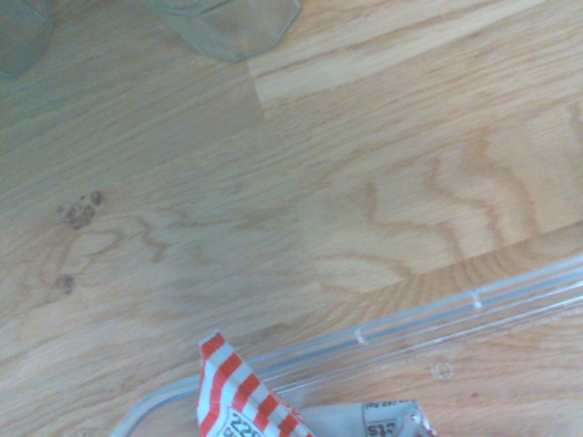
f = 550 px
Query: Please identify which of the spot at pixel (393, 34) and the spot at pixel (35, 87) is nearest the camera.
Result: the spot at pixel (393, 34)
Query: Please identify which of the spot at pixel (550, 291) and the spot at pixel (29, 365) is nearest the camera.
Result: the spot at pixel (550, 291)
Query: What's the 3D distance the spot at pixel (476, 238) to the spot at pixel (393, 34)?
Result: approximately 11.2 cm
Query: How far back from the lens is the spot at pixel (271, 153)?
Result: approximately 29.2 cm
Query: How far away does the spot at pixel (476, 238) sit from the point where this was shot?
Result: approximately 26.2 cm
